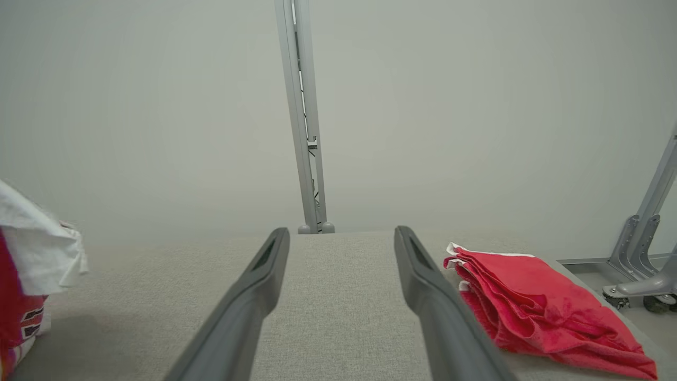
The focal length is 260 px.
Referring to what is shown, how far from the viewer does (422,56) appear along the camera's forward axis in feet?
1.977

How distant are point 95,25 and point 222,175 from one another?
441 mm

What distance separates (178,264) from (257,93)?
1.454 ft

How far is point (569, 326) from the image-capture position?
0.772 ft

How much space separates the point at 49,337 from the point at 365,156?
2.178 feet

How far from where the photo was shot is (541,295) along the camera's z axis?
0.228 meters

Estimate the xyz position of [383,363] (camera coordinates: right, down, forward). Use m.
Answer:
(0.044, 0.144, 0.248)

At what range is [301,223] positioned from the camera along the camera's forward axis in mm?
801

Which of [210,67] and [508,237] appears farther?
[210,67]

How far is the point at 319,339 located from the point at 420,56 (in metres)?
0.632

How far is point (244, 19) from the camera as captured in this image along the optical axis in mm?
578

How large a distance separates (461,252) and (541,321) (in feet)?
0.341

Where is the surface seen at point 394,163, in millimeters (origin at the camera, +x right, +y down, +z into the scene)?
(156, -133, 719)

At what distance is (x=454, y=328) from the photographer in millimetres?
65

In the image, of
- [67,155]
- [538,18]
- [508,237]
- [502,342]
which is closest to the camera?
[502,342]

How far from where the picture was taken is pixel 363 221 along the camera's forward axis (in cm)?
80.4

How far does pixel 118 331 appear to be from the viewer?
0.297 metres

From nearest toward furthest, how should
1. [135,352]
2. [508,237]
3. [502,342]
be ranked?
[502,342] < [135,352] < [508,237]

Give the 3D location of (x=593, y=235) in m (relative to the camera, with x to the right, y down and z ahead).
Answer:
(0.794, 0.071, 0.782)

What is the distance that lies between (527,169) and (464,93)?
283 millimetres

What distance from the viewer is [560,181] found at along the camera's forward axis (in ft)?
2.342

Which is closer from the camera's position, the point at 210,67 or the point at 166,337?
the point at 166,337

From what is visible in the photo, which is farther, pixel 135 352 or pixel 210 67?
pixel 210 67
